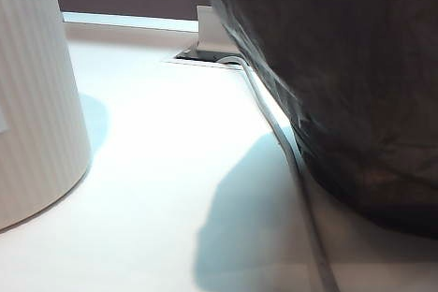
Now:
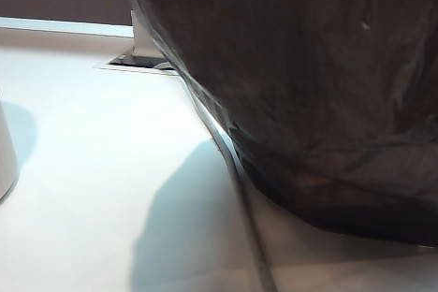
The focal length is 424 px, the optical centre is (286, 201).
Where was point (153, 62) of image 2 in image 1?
[216, 56]
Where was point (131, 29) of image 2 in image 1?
[196, 24]
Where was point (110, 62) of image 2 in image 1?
[176, 56]
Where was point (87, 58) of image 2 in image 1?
[154, 52]
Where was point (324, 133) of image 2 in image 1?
[403, 127]
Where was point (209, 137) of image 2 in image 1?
[269, 130]
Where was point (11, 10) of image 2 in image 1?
[85, 6]
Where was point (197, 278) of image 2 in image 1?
[257, 269]
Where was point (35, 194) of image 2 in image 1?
[106, 180]
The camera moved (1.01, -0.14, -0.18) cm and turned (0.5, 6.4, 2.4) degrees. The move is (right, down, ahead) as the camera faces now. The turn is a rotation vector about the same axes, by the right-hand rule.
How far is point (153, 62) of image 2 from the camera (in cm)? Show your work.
Same point in image 1: (216, 56)
Lens distortion: small
Without the rotation = (216, 56) rotated by (-0.5, -6.4, -2.4) degrees = (160, 61)
Disparity in x = 160 - 153 = 7 px, too small to triangulate
Depth ≈ 63.6 cm
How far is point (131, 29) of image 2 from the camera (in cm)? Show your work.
Same point in image 1: (196, 24)
Lens distortion: small
Without the rotation = (196, 24) rotated by (-0.5, -6.4, -2.4) degrees = (138, 28)
Disparity in x = 138 - 131 = 7 px, too small to triangulate
Depth ≈ 71.2 cm
